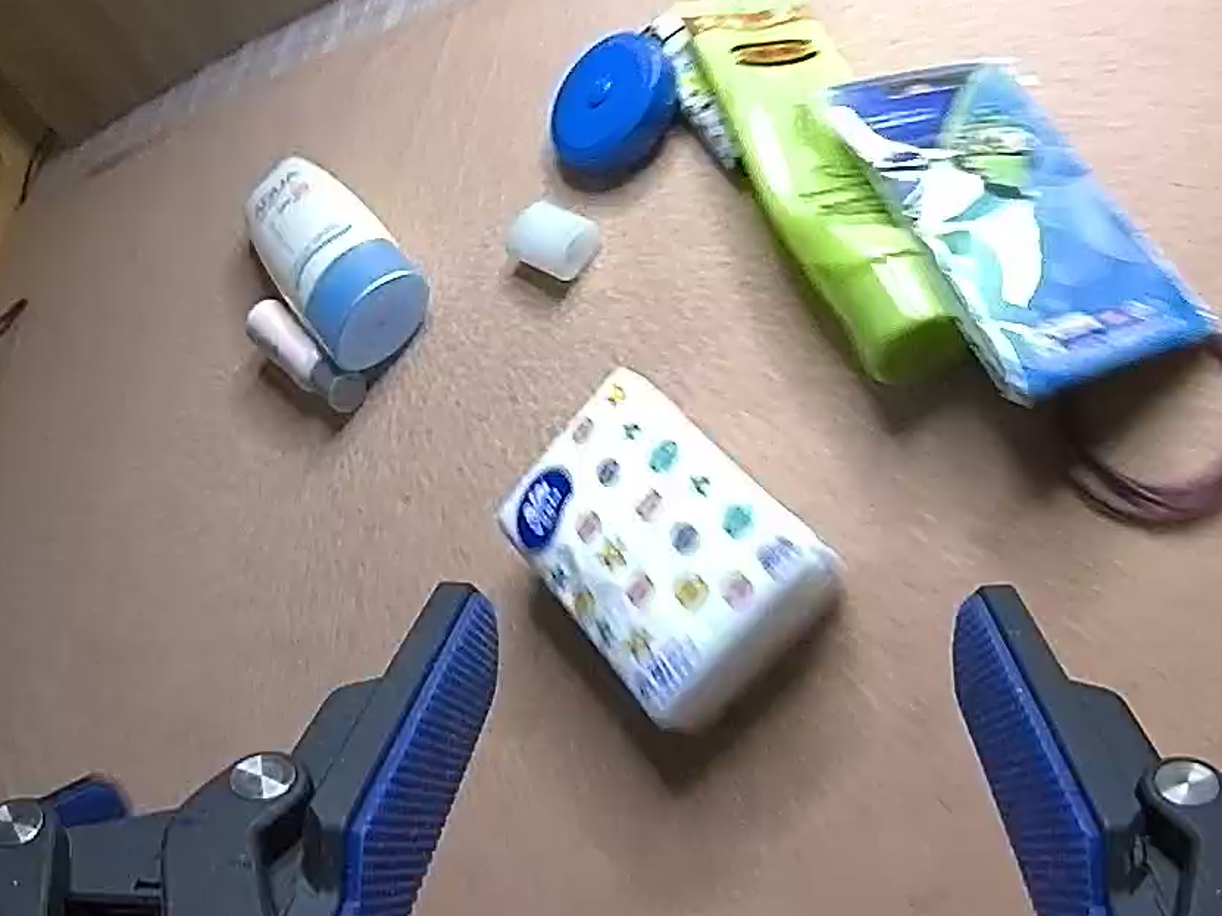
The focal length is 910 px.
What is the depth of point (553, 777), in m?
0.21
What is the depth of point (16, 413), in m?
0.45
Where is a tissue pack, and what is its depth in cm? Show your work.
Position in the image: (668, 550)
Opposite edges: (580, 635), (745, 470)
Size in pixels = √((745 - 580)² + (635 - 470)²) = 233 px
Real size ≈ 5.3 cm
Distance = focal length · real size / size in pixels = 910 · 5.3 / 233 = 20.7 cm
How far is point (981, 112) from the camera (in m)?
0.23
